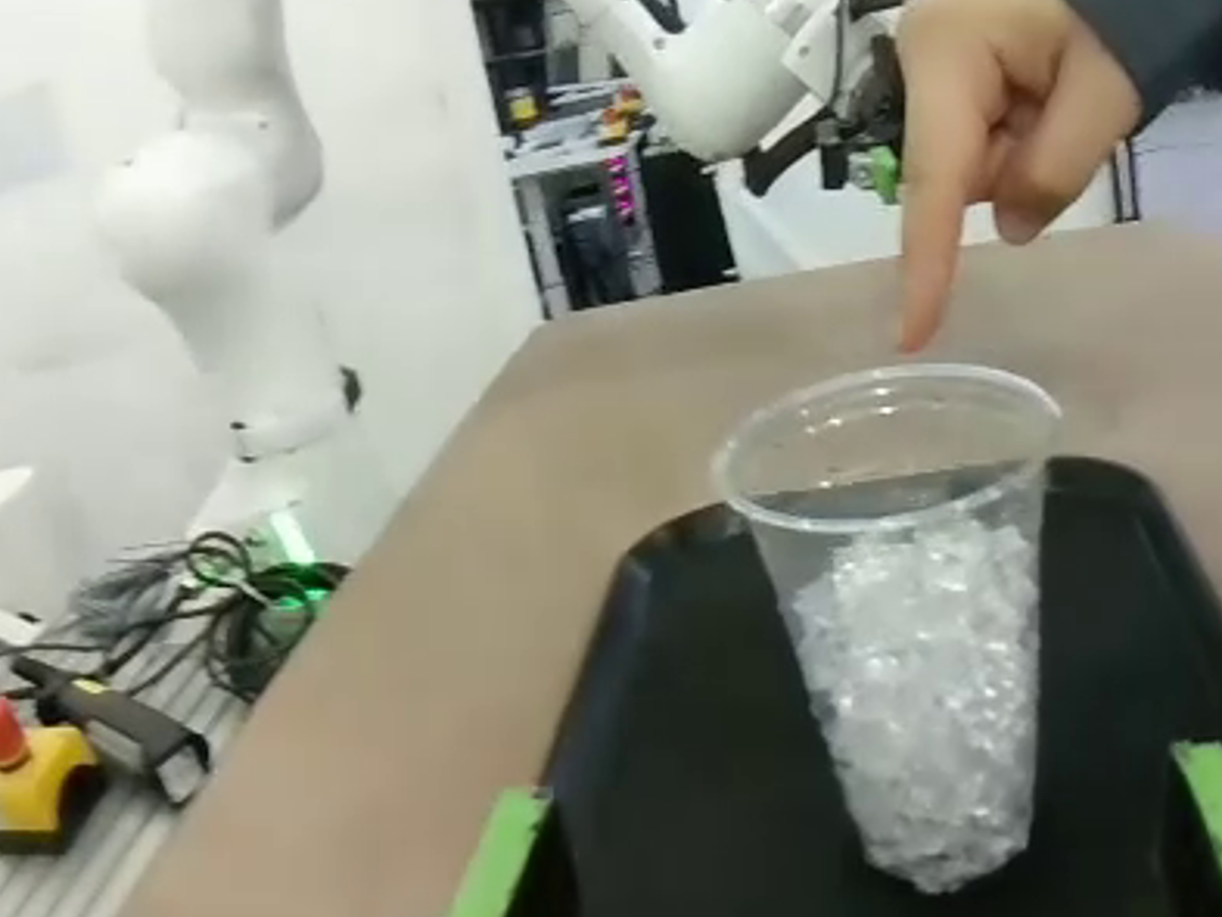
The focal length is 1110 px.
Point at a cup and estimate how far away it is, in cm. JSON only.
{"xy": [909, 623], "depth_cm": 27.5}
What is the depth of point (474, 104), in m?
1.826
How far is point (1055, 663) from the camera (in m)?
0.425
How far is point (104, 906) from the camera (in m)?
0.545
